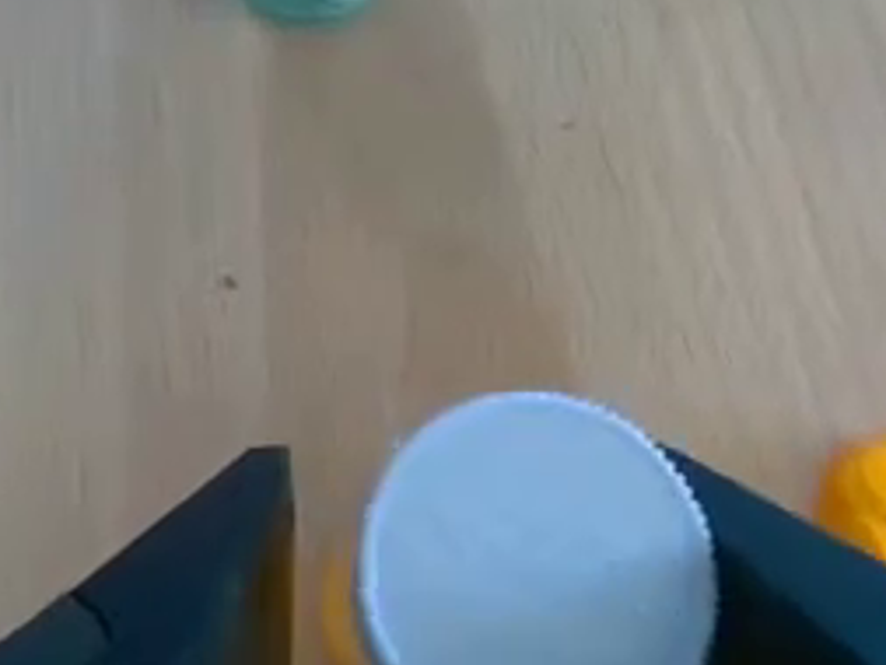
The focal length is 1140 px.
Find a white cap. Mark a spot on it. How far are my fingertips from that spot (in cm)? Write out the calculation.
Where the fingertips would meet: at (476, 489), depth ≈ 10.9 cm
White cap: at (534, 554), depth ≈ 8.0 cm
Ahead = object depth − fingertip depth = 8.0 − 10.9 = -2.9 cm
Right of the fingertips ≈ 0.1 cm
Down from the fingertips ≈ 0.0 cm
Total distance = √(ahead² + right² + down²) = √((-2.9)² + 0.1² + 0.0²) = 2.9 cm
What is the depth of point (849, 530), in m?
0.147
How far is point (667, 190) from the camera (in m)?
0.164
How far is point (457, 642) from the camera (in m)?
0.077
